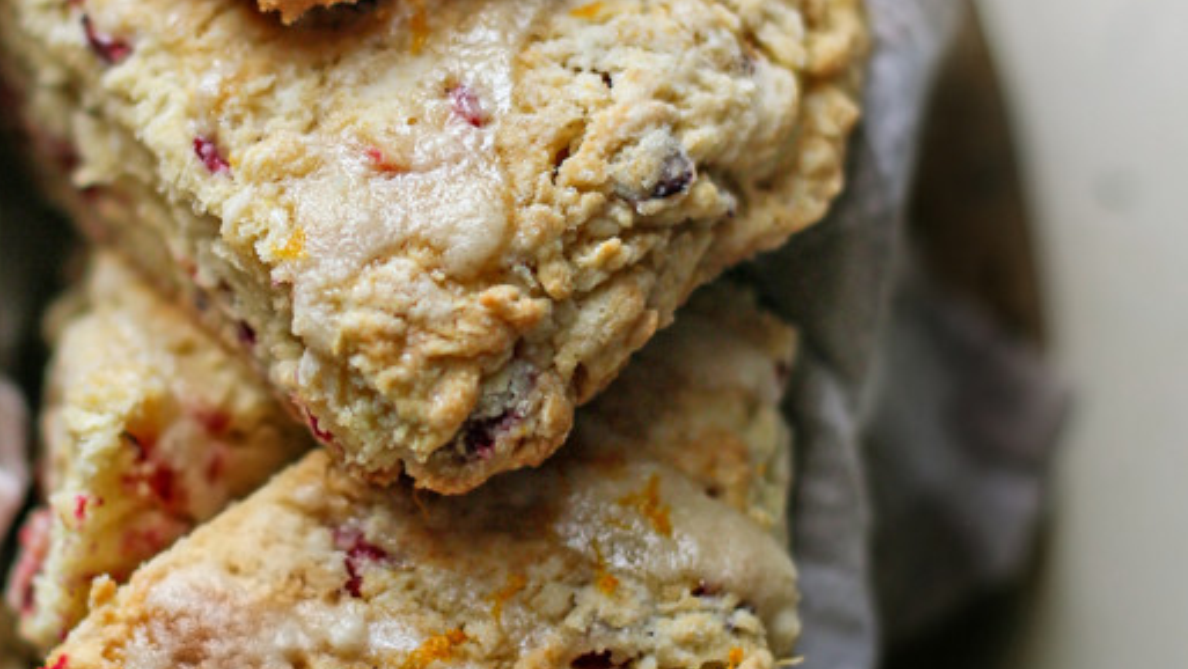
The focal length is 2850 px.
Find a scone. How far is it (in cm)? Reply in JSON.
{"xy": [441, 144], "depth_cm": 32.8}
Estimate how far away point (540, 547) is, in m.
0.341
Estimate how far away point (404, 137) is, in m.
0.329
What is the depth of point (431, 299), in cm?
32.1
